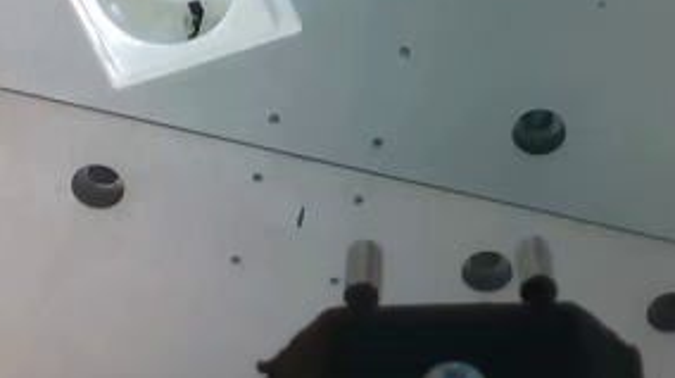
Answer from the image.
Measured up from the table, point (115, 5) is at 4.6 centimeters.
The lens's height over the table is 42.3 centimeters.
